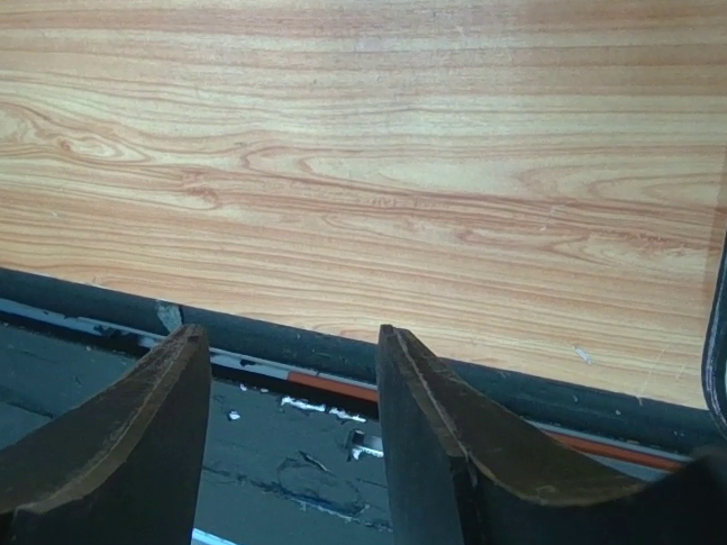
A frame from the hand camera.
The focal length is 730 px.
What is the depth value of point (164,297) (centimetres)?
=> 32.5 centimetres, roughly.
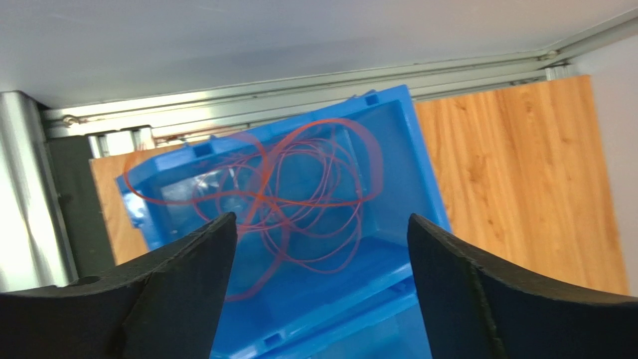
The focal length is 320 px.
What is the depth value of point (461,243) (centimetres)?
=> 10.8 centimetres, roughly.
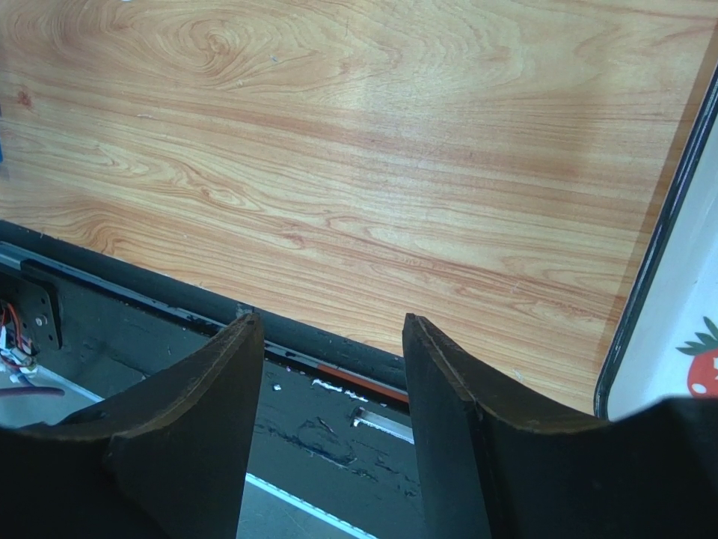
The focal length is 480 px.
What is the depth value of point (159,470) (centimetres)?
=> 6.4 centimetres, roughly.
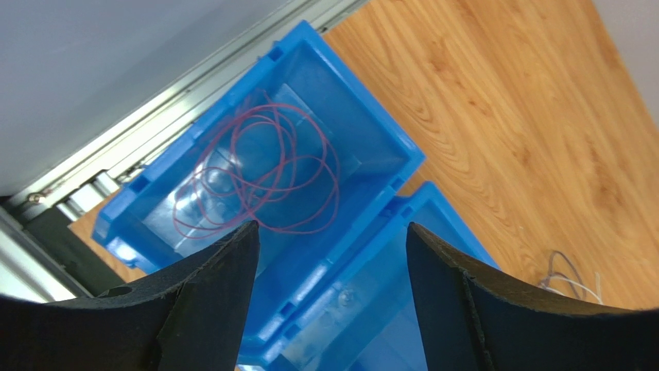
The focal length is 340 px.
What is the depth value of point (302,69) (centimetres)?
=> 30.1 centimetres, roughly.
